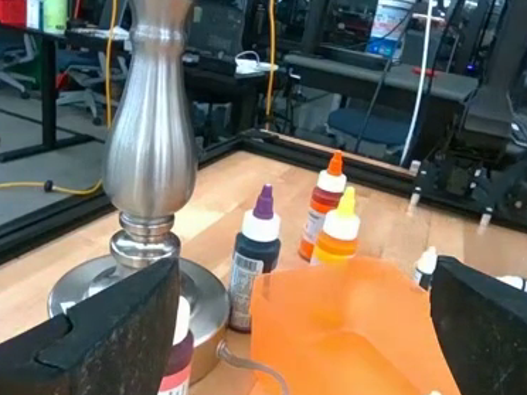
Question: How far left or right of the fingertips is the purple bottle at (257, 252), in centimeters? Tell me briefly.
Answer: Should be 1.8 centimeters left.

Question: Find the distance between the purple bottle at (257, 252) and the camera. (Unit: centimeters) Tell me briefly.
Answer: 34.1 centimeters.

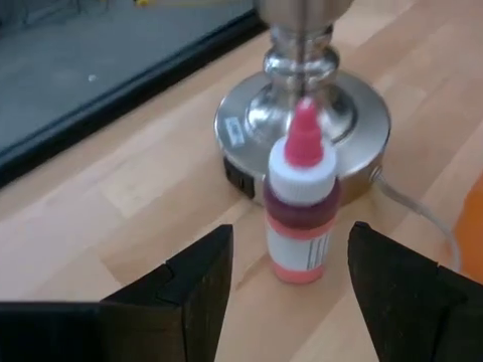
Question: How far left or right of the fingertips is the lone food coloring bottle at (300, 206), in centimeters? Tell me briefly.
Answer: Should be 0.6 centimeters right.

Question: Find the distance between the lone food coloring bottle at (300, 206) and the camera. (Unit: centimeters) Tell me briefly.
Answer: 13.8 centimeters.

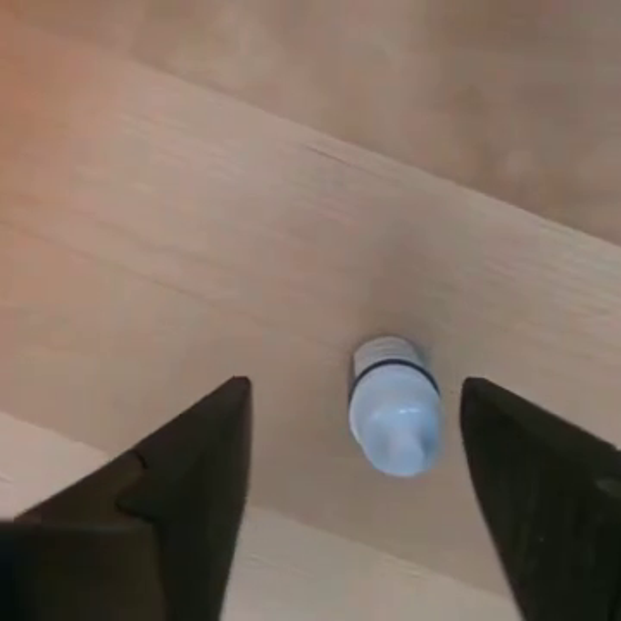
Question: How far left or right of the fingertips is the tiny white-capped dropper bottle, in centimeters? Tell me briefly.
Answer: Should be 0.3 centimeters right.

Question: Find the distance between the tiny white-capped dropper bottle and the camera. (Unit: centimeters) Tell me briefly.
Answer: 10.1 centimeters.

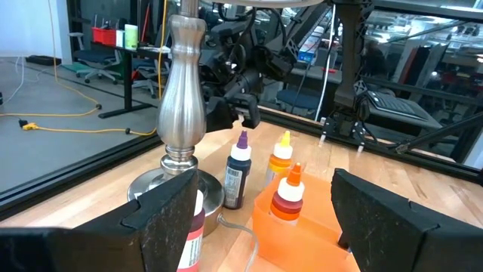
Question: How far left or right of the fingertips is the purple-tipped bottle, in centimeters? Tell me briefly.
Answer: Should be 1.5 centimeters left.

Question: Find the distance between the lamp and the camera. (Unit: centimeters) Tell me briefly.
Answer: 27.2 centimeters.

